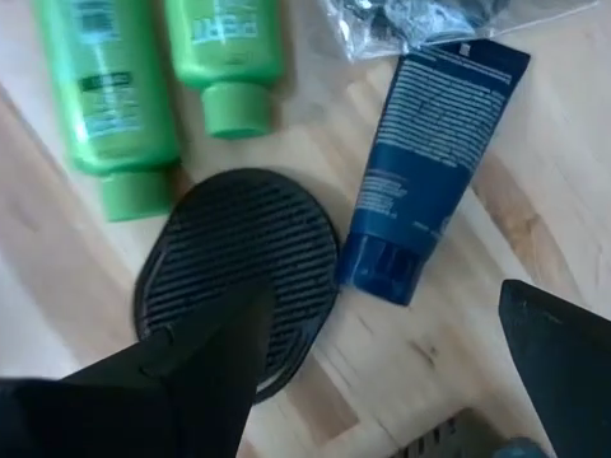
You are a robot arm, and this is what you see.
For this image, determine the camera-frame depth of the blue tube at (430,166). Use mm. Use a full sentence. The distance between the lens and the blue tube at (430,166) is 144mm.
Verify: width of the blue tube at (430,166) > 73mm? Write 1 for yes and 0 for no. 0
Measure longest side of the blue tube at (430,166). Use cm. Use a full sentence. The physical length of the blue tube at (430,166) comes to roughly 9.9cm.
